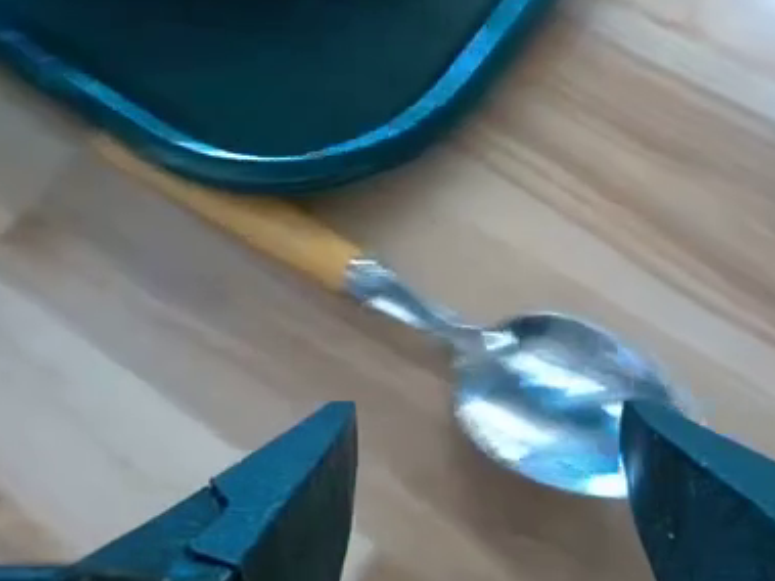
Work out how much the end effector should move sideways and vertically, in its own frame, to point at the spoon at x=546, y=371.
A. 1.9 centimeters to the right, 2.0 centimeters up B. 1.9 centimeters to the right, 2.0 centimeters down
B
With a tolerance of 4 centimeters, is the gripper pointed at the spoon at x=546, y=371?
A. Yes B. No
A
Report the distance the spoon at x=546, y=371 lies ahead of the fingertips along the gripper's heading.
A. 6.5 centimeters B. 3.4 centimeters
A
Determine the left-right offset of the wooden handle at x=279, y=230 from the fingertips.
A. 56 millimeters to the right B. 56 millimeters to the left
B
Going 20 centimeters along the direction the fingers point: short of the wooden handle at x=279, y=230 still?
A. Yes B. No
B
